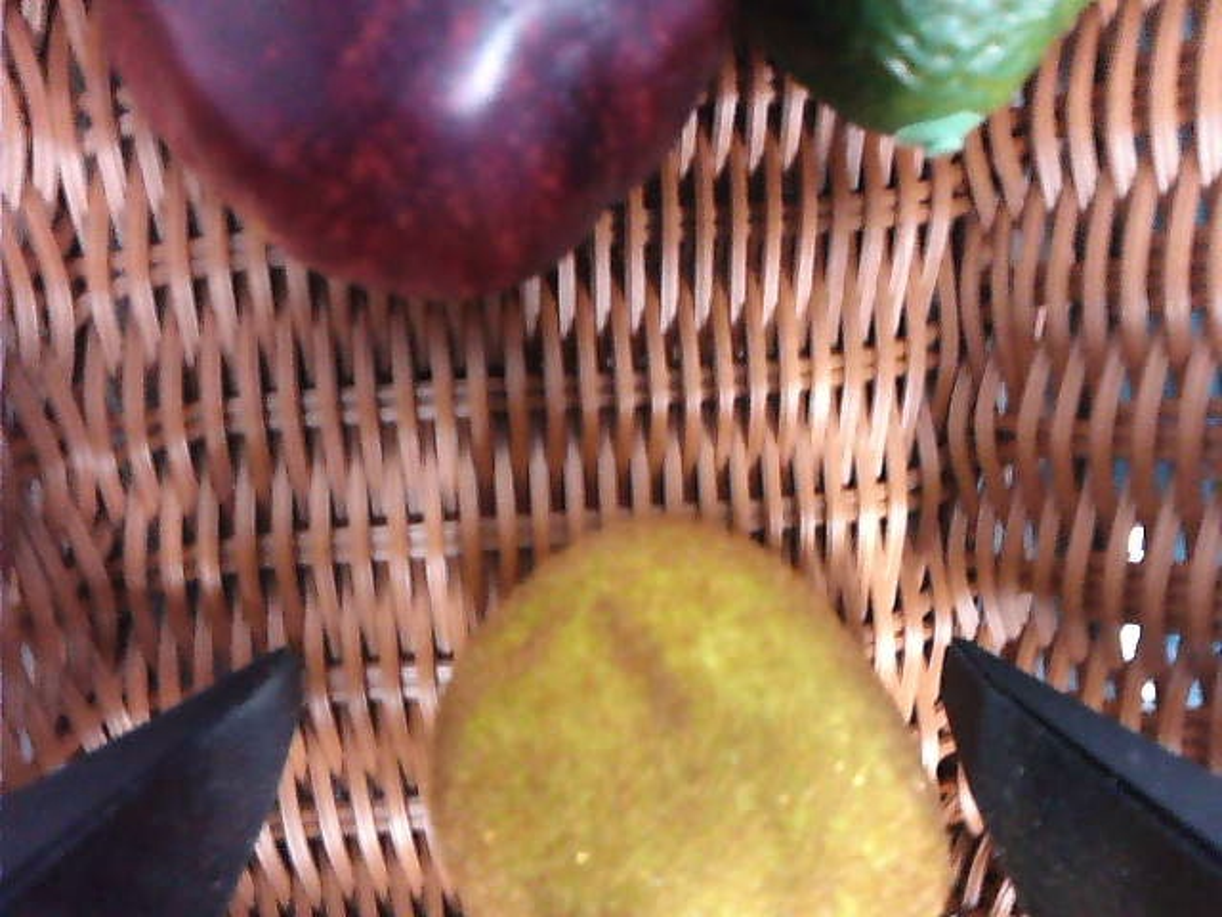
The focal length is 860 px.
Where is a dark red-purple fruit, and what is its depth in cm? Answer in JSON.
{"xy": [411, 127], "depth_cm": 7.6}
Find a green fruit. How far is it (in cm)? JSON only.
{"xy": [915, 56], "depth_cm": 9.4}
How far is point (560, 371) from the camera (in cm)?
13.2
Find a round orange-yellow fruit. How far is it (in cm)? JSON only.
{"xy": [688, 736], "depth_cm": 9.0}
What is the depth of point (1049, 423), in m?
0.125
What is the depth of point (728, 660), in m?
0.093
